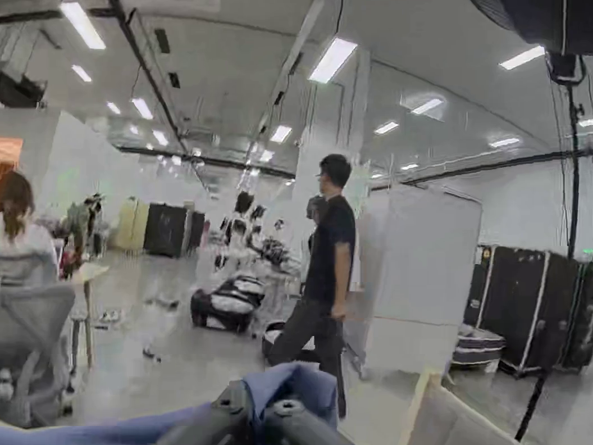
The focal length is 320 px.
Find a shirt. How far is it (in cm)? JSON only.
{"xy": [338, 223], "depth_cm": 180.2}
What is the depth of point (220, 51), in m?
5.799
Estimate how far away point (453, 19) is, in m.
3.624
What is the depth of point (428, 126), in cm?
624.9
